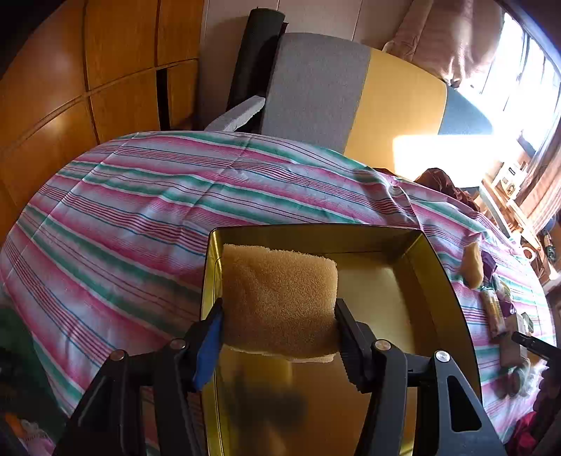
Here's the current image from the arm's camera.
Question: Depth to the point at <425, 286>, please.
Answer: 24.5 centimeters

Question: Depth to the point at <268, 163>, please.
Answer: 37.7 centimeters

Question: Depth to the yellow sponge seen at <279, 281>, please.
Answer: 10.9 centimeters

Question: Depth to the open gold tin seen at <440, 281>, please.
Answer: 21.8 centimeters

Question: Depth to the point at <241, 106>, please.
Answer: 65.4 centimeters

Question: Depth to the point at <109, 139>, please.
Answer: 54.7 centimeters

